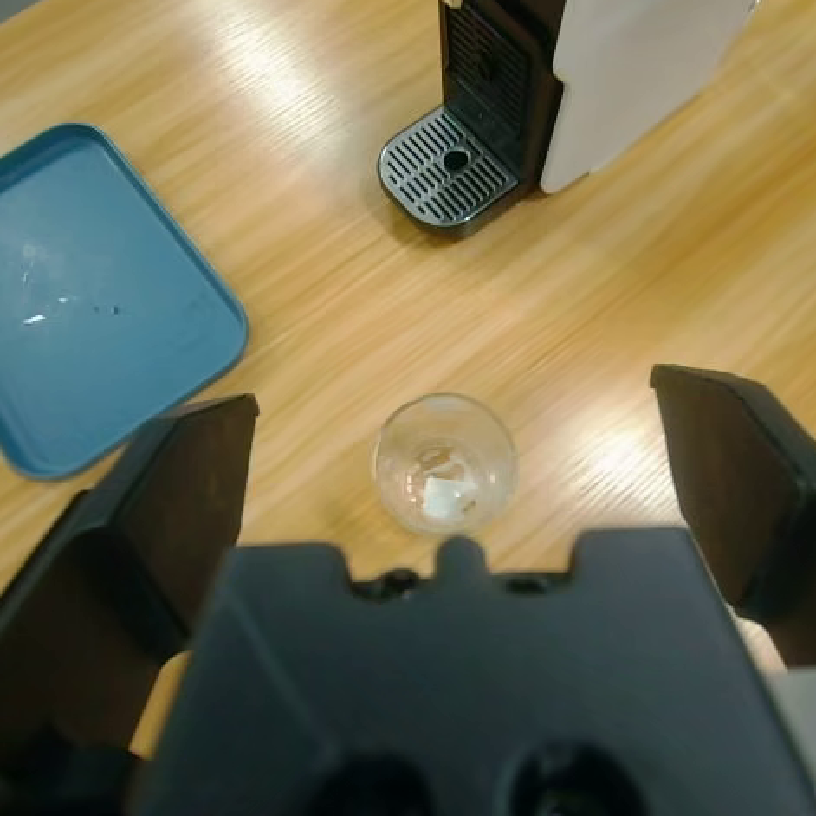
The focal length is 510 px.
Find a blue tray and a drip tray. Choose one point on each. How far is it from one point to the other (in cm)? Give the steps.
Blue tray: at (77, 312), depth ≈ 35.0 cm
Drip tray: at (439, 170), depth ≈ 35.7 cm
Difference across the image ≈ 26.7 cm
Depth difference = 35.7 - 35.0 = 0.7 cm
Straight-line distance = sqrt(difference across the image^2 + depth difference^2) = sqrt(26.7^2 + 0.7^2) = 26.7 cm
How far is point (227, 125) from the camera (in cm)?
38.9
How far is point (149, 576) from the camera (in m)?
0.082
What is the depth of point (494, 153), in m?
0.358
